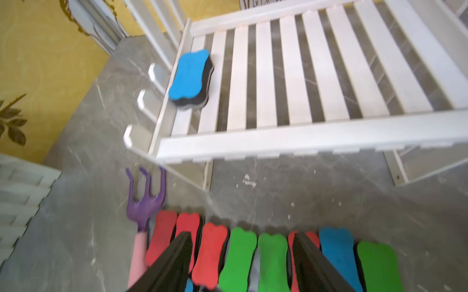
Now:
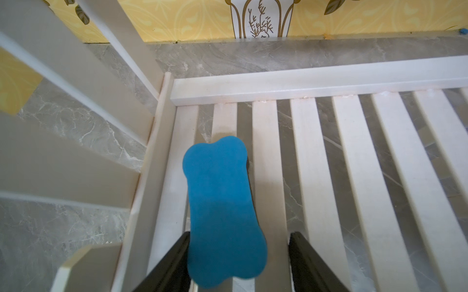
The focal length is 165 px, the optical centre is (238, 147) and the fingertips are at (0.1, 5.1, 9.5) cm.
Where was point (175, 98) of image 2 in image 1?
[192, 31]
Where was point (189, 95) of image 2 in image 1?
[199, 28]
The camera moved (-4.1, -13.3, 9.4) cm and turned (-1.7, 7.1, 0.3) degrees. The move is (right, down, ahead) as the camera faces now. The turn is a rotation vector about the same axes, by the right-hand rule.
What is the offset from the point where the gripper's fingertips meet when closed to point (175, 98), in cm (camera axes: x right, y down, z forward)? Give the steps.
Same point in image 1: (192, 31)
Lens distortion: small, but non-square pixels can throw off triangulation
Depth by eye ≈ 13.5 cm
Right of the camera ≈ -5.2 cm
Down from the camera ≈ -3.7 cm
From the fingertips = (right, down, depth) - fingertips = (-5.2, -3.7, 13.5) - (0.1, 5.1, 9.5) = (-5.3, -8.8, 4.0) cm
Between the fingers? no
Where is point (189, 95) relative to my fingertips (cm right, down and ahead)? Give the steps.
Same point in image 1: (199, 28)
Lens distortion: small, but non-square pixels can throw off triangulation
Depth by eye ≈ 13.5 cm
Right of the camera ≈ -4.1 cm
Down from the camera ≈ -4.0 cm
From the fingertips = (right, down, depth) - fingertips = (-4.1, -4.0, 13.5) - (0.1, 5.1, 9.5) = (-4.2, -9.1, 4.0) cm
Between the fingers? no
